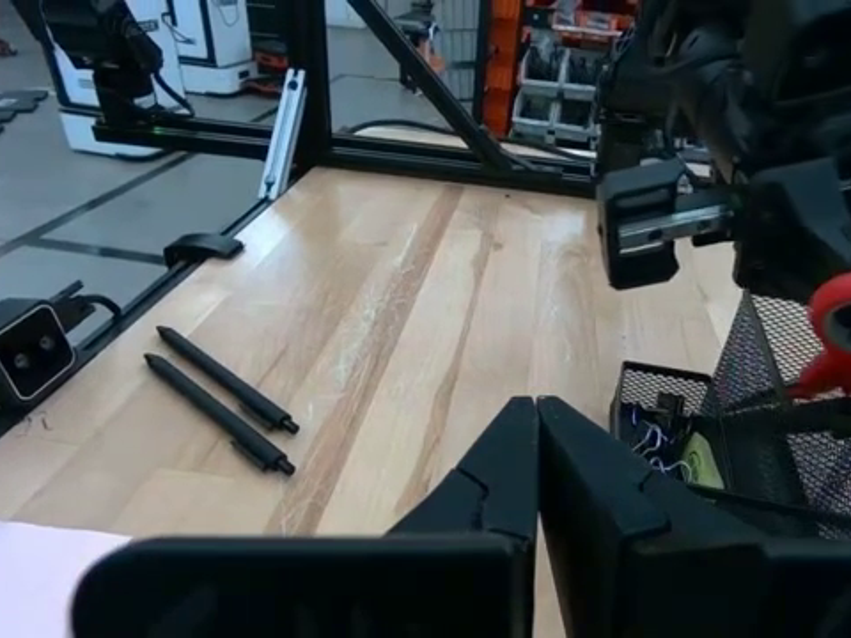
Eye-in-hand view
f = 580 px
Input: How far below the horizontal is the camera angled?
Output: 34°
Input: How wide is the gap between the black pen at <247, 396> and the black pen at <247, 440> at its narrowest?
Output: 1.0 cm
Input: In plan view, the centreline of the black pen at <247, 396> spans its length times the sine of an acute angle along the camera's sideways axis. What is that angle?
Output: 49°
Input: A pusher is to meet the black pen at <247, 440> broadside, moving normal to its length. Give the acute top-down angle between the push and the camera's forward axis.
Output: 42°
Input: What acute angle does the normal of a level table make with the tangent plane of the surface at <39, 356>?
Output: 5°
